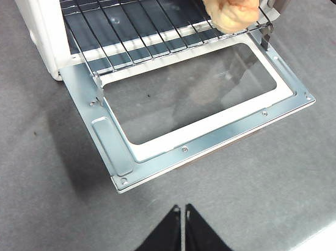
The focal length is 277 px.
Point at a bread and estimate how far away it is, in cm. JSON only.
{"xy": [231, 12], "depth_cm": 30.9}
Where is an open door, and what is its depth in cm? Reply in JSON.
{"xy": [185, 149], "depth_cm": 31.1}
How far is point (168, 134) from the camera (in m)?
0.316
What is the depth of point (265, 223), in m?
0.337
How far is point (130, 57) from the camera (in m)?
0.349
